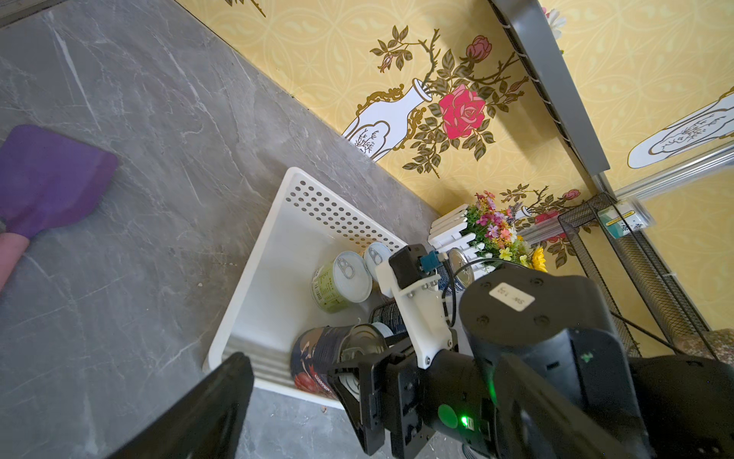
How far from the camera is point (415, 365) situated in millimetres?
206

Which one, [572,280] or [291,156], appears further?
[291,156]

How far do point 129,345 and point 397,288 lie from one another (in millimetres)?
264

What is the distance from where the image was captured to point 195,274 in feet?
1.01

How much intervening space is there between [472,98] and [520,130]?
0.521 feet

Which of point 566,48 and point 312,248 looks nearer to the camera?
point 312,248

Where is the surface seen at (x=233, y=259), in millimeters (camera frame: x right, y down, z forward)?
(-181, 46, 344)

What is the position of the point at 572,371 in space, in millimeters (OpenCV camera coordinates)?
(93, 64, 117)

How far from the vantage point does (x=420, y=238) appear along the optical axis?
70.0 centimetres

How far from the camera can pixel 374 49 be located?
0.52m

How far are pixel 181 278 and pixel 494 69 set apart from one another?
0.65m

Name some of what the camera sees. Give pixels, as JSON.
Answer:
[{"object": "dark-labelled metal can", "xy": [329, 358]}]

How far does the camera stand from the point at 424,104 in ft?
1.98

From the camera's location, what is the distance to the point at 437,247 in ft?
2.35

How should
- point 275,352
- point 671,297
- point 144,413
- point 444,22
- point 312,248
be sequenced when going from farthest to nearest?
point 671,297
point 444,22
point 312,248
point 275,352
point 144,413

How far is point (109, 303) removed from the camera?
249 millimetres

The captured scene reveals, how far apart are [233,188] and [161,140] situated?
0.10 m

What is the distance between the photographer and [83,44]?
0.33 metres
